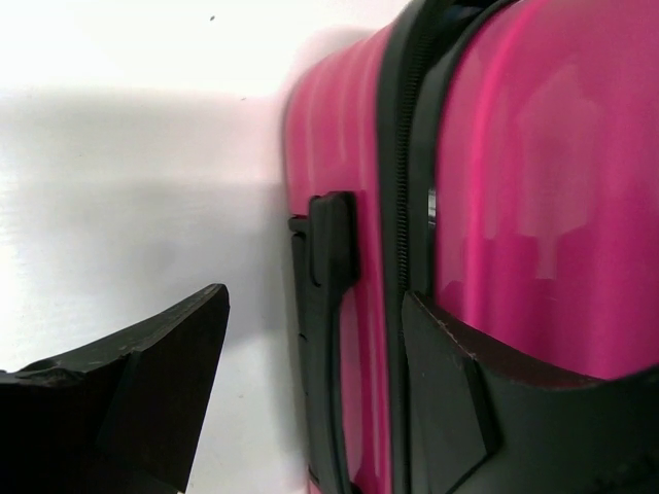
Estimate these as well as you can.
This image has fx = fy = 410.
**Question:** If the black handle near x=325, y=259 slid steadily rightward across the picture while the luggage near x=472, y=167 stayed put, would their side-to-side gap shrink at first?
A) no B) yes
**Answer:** B)

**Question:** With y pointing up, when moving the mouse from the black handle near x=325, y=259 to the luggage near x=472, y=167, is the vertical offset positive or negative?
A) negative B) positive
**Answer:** B)

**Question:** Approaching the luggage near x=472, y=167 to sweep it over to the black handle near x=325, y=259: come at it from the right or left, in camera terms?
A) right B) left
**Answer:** A)

